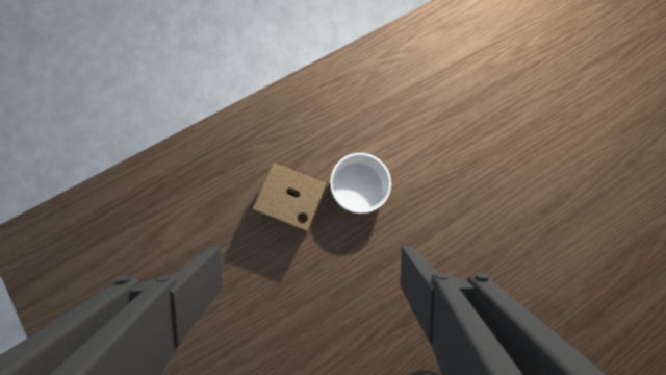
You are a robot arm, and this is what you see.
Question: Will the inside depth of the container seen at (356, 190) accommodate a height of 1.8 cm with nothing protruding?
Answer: Yes

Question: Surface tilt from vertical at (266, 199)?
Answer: 90 deg

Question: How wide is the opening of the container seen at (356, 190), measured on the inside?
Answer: 9.5 cm

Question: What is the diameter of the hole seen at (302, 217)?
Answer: 1.8 cm

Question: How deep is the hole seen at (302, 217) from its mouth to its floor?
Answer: 2.2 cm

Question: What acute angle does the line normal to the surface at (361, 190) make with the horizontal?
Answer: 90 deg

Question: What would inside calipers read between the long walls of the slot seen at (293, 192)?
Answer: 1.2 cm

